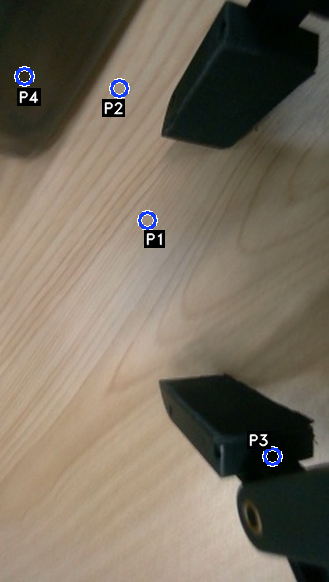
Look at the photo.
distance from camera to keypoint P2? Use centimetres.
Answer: 12.3 cm.
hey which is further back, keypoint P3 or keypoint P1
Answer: Keypoint P1 is farther.
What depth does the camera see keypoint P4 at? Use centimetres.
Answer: The camera is 14.5 cm from keypoint P4.
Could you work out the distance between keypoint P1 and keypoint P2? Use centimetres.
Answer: Around 5.8 cm, point to point.
